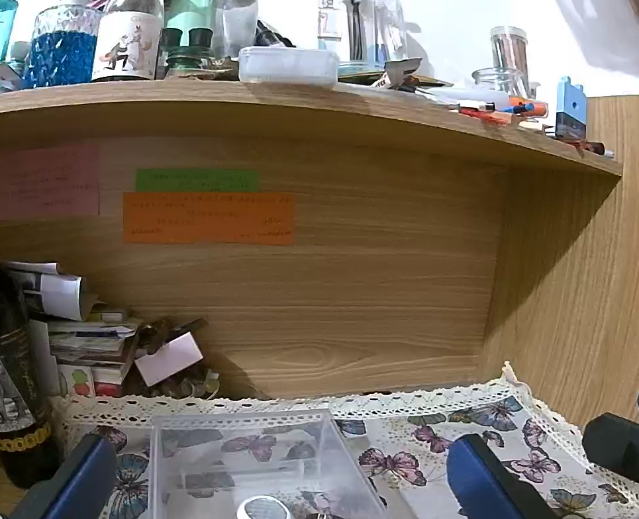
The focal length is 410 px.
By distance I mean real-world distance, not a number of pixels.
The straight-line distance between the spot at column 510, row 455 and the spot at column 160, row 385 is 0.417 metres.
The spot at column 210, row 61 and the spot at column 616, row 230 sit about 0.446 metres from each other.
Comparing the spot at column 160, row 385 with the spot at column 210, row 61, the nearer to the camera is the spot at column 210, row 61.
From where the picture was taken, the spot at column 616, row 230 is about 0.369 metres away.
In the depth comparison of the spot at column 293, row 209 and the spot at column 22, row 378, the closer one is the spot at column 22, row 378.
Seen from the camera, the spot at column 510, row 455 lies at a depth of 0.404 metres.
